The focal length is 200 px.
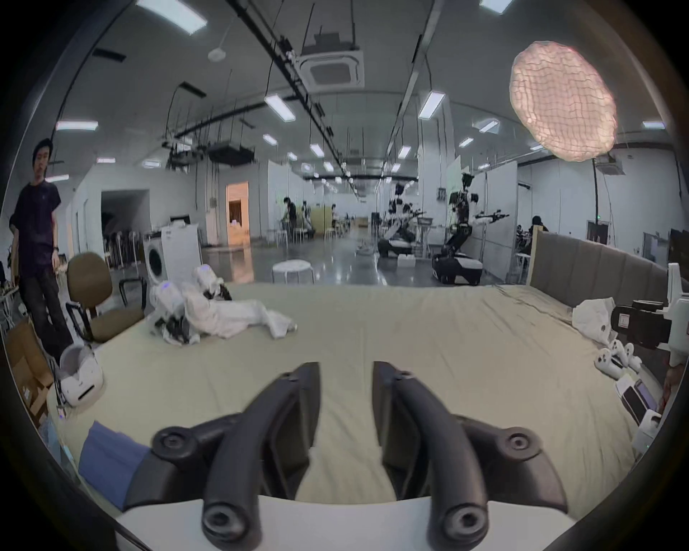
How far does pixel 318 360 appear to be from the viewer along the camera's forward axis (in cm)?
46.6

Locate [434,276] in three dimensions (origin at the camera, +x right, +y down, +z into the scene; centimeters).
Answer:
(133.8, -0.4, 284.6)

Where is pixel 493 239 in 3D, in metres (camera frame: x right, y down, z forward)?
(2.368, -0.581, 2.643)

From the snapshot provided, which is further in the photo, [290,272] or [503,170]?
[503,170]

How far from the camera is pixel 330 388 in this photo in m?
0.376

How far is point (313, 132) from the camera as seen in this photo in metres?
5.939

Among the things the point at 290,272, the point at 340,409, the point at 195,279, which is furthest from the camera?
the point at 290,272

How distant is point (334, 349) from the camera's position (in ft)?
1.677

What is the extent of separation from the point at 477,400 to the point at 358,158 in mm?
8136

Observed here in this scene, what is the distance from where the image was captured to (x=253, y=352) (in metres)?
0.481

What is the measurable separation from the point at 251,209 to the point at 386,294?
690.0cm

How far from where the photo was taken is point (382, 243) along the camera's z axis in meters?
4.073

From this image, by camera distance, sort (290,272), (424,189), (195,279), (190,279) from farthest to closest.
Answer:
(424,189), (190,279), (290,272), (195,279)

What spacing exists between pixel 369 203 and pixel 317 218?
190.7 cm

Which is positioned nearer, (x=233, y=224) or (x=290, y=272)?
(x=290, y=272)

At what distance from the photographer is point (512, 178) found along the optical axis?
75.02 inches

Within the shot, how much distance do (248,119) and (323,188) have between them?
373.9 centimetres

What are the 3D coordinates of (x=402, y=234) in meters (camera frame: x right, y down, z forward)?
(1.316, -0.961, 4.479)

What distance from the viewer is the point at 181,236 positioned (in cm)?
183.9

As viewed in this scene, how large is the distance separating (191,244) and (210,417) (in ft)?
8.121

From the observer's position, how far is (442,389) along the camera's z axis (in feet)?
1.159

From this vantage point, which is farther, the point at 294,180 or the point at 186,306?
the point at 294,180

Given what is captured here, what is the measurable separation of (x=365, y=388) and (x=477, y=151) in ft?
28.380
